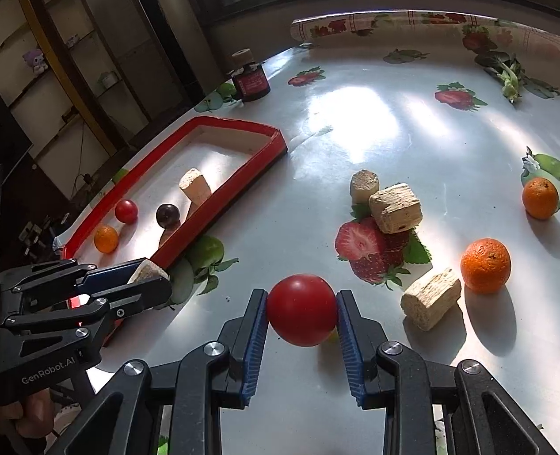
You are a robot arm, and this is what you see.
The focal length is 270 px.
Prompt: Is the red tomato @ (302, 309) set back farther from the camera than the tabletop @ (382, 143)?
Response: No.

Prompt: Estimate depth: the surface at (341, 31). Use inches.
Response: 17.9 in.

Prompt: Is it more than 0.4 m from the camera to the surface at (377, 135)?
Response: No.

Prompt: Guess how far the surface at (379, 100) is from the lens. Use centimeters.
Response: 32.1 cm.

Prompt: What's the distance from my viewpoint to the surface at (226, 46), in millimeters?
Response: 1761 mm.

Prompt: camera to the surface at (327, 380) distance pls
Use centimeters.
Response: 14.9 cm.

